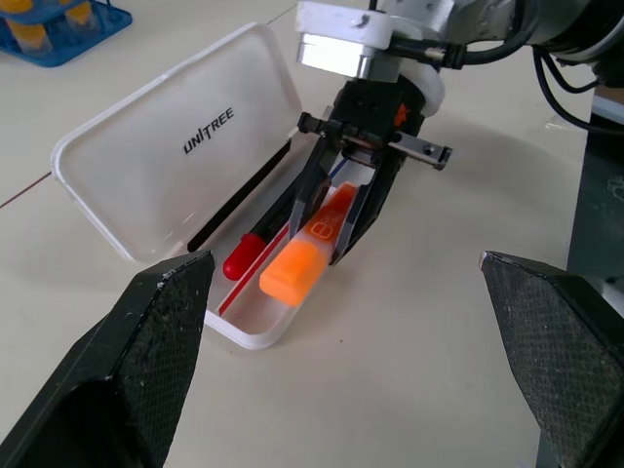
**Question:** How far is pixel x=41, y=393 from where the picture was taken? Reply in plain English.
**Answer:** Approximately 0.056 meters.

**Question:** Between pixel x=369, y=50 and pixel x=198, y=127, what's closest to the camera? Reply in plain English.
**Answer:** Pixel x=369, y=50, by the look of it.

**Question:** the camera and the thin red pen seen at x=241, y=284 less than 0.1 meters apart? Reply YES or NO.
**Answer:** NO

**Question:** how far away is the white pencil case seen at x=165, y=147 from the camera in this shot
Reply in plain English.
**Answer:** Roughly 0.246 meters.

**Question:** What distance is pixel x=377, y=26 from the camera at? Reply in plain English.
**Answer:** About 0.159 meters.

